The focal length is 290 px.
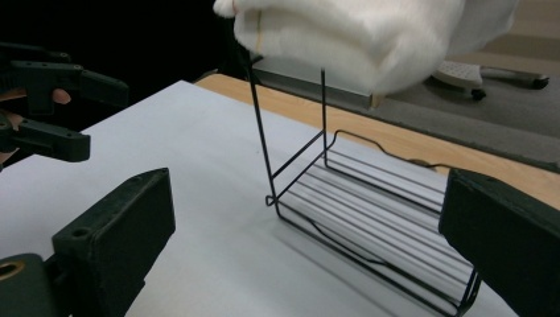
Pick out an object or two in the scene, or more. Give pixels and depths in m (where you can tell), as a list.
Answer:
- cloth (369, 36)
- rack (377, 218): 0.331 m

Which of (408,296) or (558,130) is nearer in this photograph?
(408,296)

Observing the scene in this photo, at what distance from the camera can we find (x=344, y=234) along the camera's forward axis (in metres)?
0.32

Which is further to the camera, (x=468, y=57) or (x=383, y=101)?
(x=383, y=101)

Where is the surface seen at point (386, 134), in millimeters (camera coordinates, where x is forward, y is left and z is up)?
(473, -178, 41)

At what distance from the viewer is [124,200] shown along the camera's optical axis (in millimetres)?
69

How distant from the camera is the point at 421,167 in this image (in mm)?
408

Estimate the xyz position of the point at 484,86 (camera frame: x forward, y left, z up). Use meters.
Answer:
(1.616, -1.167, 0.413)

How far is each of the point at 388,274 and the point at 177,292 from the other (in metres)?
0.21

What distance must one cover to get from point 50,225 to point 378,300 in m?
0.41

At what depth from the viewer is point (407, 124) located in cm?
145.0

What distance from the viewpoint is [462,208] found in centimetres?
8.4

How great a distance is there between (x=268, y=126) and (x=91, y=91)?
28.1 centimetres

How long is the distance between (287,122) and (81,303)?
1.492 feet

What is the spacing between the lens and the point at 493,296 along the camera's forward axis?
0.833 feet

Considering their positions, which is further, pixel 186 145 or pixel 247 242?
pixel 186 145

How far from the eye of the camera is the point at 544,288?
0.06 metres

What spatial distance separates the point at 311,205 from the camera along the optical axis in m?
0.36
